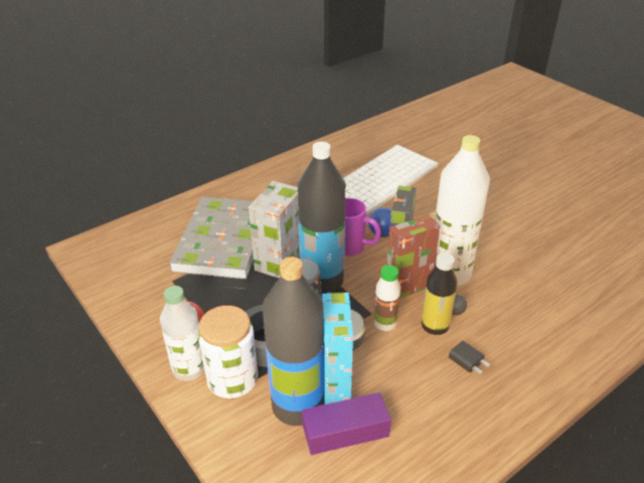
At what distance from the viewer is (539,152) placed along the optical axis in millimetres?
1681

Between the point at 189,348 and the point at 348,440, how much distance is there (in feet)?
0.98

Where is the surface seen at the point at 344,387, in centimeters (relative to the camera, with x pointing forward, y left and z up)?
(101.5, -3.6, -23.1)

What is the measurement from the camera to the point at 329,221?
3.817 ft

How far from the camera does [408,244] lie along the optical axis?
3.869 ft

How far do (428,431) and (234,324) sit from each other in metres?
0.35

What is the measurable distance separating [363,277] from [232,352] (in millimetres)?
394

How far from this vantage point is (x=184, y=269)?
4.329 feet

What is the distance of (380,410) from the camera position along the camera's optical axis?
1009mm

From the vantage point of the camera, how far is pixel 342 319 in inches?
37.87

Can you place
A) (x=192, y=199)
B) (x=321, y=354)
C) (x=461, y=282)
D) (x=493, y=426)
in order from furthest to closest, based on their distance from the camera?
(x=192, y=199)
(x=461, y=282)
(x=493, y=426)
(x=321, y=354)

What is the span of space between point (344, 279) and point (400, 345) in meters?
0.20

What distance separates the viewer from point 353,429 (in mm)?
984

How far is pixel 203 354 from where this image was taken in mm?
1033

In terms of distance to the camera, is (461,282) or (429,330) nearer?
(429,330)

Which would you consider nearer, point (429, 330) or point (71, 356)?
point (429, 330)

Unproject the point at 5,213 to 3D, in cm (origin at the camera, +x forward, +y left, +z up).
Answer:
(255.7, 125.8, 11.0)

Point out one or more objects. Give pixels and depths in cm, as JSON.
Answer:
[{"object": "charger", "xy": [467, 357], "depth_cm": 112.0}, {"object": "box", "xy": [337, 347], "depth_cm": 95.4}, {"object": "bottle", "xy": [386, 299], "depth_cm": 114.8}, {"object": "mug", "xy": [357, 226], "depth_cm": 132.1}]
